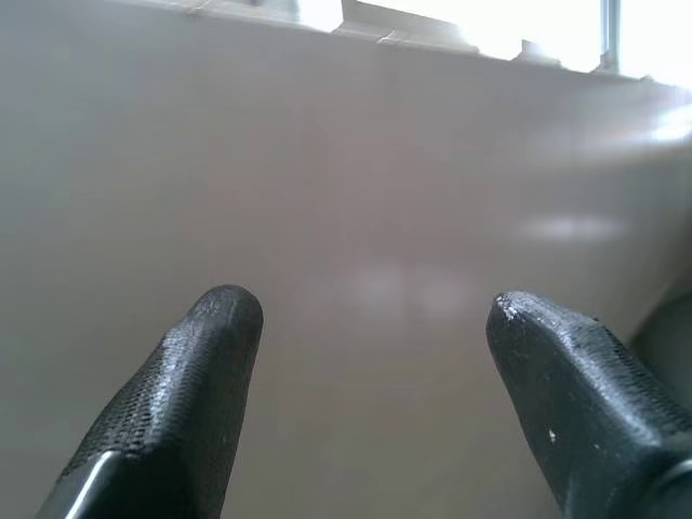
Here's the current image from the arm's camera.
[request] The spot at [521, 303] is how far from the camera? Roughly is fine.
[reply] 3 inches
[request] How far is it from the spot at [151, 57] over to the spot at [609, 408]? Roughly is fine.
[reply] 6 inches
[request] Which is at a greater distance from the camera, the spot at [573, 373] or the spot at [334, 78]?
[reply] the spot at [334, 78]
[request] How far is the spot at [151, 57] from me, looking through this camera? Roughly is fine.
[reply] 5 inches
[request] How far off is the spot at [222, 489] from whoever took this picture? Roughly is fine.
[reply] 3 inches
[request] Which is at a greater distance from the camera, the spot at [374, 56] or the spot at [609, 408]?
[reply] the spot at [374, 56]
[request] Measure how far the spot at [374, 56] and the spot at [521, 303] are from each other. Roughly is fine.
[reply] 6 inches
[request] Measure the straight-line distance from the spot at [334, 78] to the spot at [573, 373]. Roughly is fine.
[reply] 6 inches
